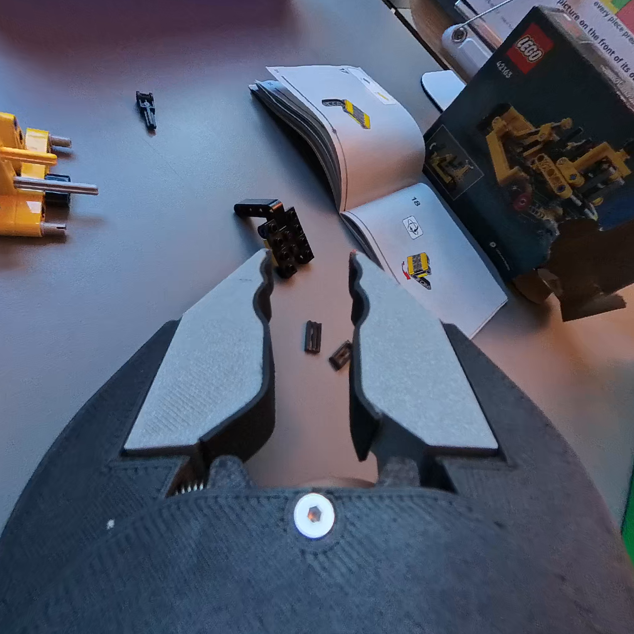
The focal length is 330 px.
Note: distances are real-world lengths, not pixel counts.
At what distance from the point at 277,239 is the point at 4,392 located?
0.400 feet

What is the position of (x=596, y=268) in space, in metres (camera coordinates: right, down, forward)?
(0.198, -0.036, 0.238)

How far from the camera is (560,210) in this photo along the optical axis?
22.8 cm

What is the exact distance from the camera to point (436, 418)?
7.1 cm

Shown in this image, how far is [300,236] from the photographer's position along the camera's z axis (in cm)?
18.4

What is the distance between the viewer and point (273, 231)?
0.169 metres

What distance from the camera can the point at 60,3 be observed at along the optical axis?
0.180 meters

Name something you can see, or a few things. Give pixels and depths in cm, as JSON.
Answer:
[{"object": "open instruction booklet", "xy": [380, 154], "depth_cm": 22.4}, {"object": "dark set box", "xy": [561, 163], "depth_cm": 21.5}, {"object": "small black-and-yellow subassembly", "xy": [284, 236], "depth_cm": 17.6}]

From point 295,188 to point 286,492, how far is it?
7.60 inches

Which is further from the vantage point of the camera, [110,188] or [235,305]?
[110,188]

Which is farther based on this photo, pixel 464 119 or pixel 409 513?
pixel 464 119

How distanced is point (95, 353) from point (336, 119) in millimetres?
187

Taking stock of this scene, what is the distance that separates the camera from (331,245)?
20.9 cm

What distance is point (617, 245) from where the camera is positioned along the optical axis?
0.218m

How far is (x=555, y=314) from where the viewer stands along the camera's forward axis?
29.7 centimetres

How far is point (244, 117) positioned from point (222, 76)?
38mm

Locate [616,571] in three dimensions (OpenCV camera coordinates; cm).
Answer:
(4.3, 3.6, 5.2)

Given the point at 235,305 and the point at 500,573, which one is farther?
the point at 235,305
